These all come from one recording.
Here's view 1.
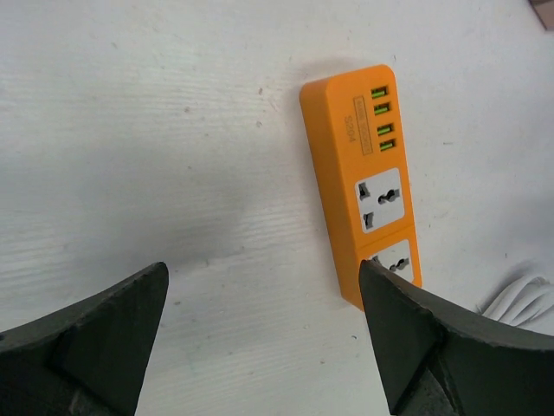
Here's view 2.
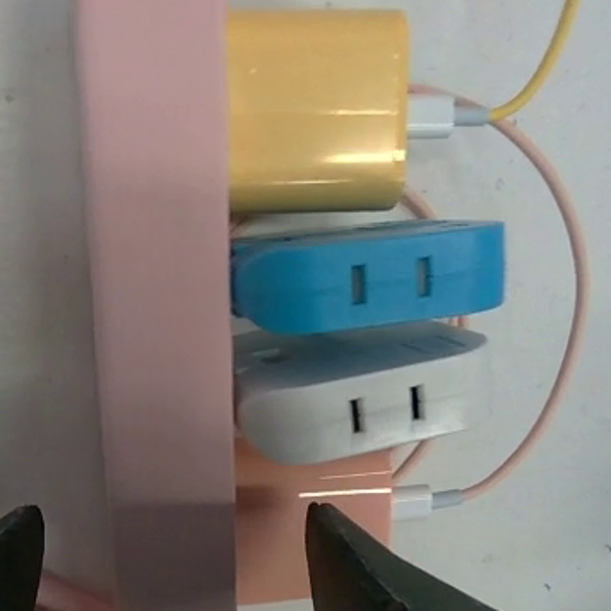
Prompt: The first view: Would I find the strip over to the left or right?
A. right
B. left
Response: A

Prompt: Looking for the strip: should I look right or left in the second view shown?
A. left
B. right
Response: A

